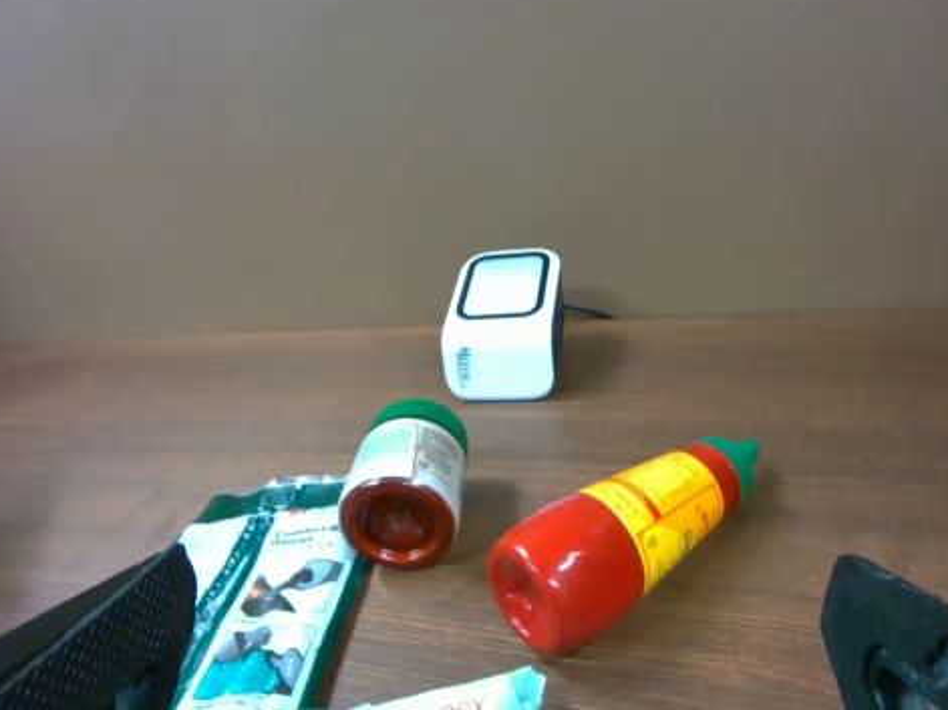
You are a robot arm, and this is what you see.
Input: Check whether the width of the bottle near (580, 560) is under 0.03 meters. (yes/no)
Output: no
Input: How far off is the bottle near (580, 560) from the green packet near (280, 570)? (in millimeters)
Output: Close to 178 millimeters.
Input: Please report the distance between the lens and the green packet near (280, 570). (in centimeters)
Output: It's roughly 35.7 centimeters from the lens.
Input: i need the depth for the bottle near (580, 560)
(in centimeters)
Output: 27.6 centimeters, roughly.
